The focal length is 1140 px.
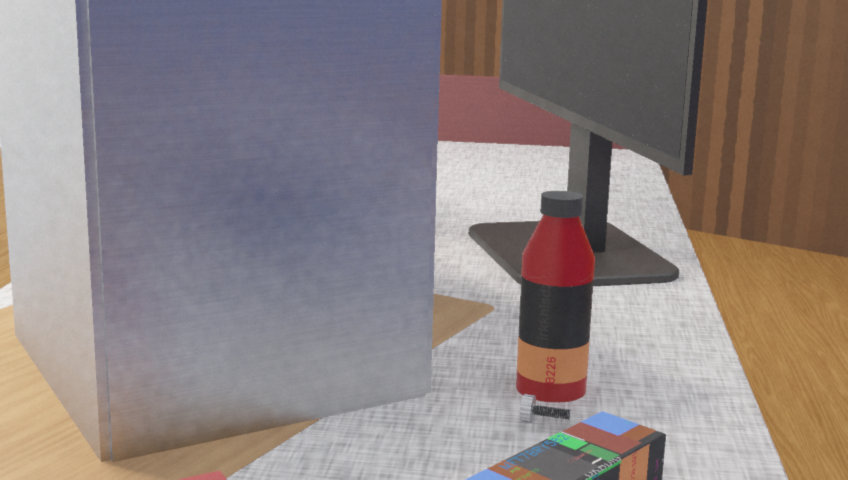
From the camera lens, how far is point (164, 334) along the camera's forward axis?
0.713 meters

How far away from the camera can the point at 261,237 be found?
731 mm

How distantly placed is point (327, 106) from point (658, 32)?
0.353 meters

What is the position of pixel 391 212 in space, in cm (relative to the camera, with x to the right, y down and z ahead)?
(-2.2, -1.9, 77.6)

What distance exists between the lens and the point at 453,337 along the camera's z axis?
0.950m

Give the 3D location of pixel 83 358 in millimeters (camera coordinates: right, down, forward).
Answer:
(-217, 76, 724)

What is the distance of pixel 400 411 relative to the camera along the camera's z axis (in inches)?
31.59

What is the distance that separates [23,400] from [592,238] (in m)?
0.598

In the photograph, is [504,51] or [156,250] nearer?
[156,250]

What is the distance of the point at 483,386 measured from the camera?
850 mm

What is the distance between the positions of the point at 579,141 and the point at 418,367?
432mm

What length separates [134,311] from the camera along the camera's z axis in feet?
2.293

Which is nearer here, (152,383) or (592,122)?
(152,383)

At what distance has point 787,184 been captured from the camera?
13.720ft

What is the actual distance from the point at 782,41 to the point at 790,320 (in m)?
1.182

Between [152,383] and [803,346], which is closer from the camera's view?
[152,383]

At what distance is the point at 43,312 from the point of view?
2.684 ft
